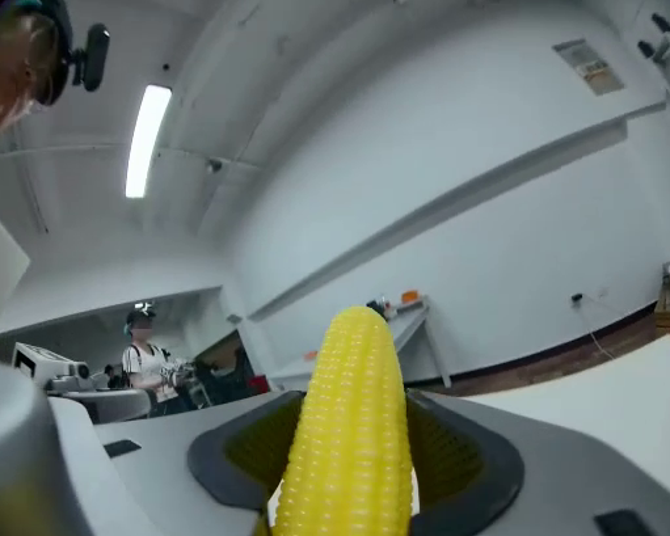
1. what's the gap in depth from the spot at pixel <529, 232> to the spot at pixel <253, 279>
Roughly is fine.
1.7 meters.
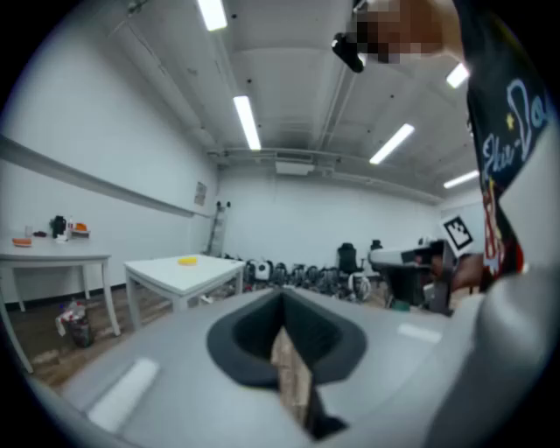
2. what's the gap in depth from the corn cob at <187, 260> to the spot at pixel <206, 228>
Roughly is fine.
2.5 meters.
